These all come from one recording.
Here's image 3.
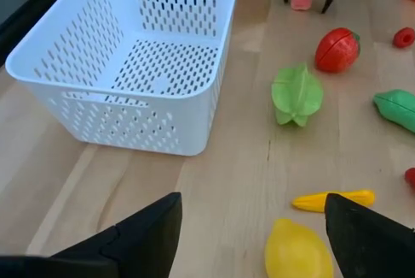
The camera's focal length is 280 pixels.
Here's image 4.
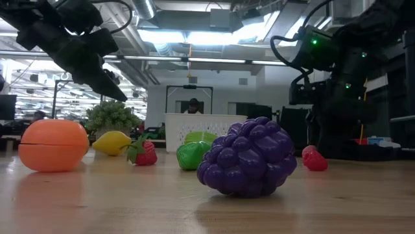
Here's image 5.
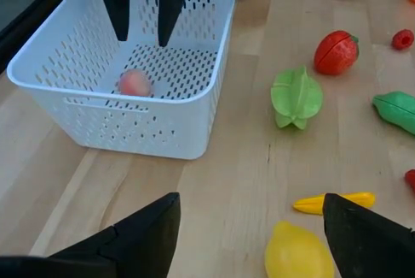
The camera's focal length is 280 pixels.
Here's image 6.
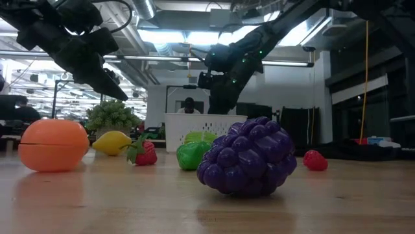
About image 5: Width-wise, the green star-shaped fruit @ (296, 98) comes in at 48 millimeters.
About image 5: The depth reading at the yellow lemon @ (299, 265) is 170 millimeters.
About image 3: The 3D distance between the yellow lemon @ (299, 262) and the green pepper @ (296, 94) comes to 144 millimeters.
